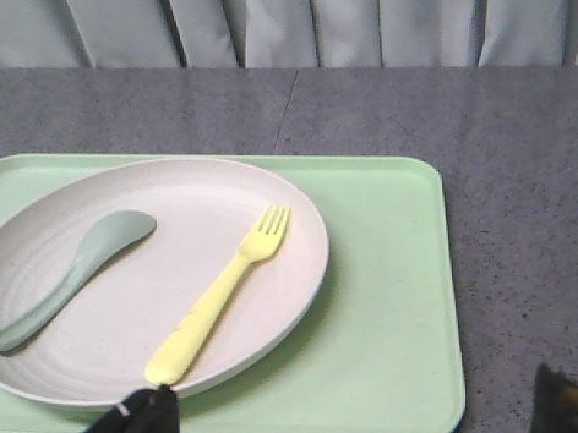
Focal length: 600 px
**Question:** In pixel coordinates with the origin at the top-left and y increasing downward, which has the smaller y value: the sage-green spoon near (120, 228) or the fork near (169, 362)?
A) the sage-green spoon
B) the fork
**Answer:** A

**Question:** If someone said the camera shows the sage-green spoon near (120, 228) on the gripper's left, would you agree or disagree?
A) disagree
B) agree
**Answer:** B

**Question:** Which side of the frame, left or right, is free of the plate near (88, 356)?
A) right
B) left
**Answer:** A

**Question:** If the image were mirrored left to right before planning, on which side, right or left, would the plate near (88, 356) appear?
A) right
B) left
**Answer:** A

